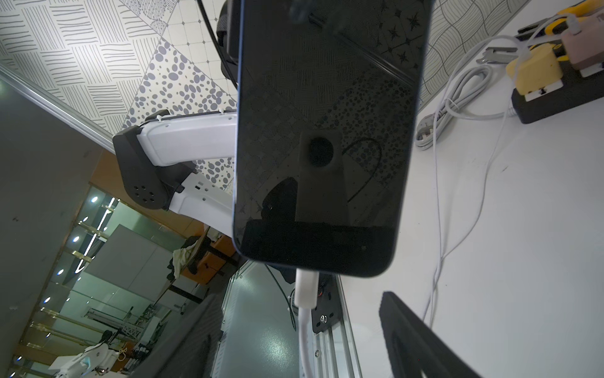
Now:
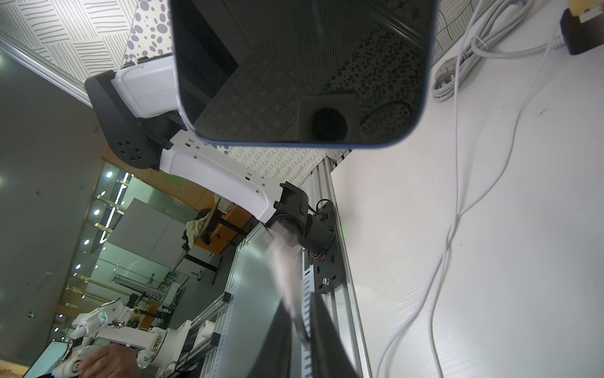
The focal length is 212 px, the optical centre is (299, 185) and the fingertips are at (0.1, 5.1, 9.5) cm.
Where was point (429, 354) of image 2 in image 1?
out of view
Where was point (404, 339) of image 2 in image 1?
out of view
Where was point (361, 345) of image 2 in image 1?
out of view
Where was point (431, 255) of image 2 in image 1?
[421, 295]
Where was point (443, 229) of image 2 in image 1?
[430, 270]
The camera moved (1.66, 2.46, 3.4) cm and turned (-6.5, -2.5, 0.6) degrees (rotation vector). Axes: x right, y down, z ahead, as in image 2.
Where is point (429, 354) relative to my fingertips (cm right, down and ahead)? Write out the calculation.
Same point in image 1: out of view, so can't triangulate
Depth by eye: about 22.5 cm
Right of the camera: about 13.9 cm
Down from the camera: about 16.9 cm
Offset = (right, down, depth) - fingertips = (13.9, 16.9, 22.5) - (0.1, 5.1, 9.5) = (13.8, 11.8, 13.0) cm
Would closing now pinch that exact spot? no
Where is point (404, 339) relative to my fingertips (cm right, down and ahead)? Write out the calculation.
Same point in image 1: out of view, so can't triangulate
Depth by eye: about 25.2 cm
Right of the camera: about 12.5 cm
Down from the camera: about 17.2 cm
Offset = (right, down, depth) - fingertips = (12.5, 17.2, 25.2) - (0.1, 5.1, 9.5) = (12.4, 12.1, 15.7) cm
Would closing now pinch that exact spot? no
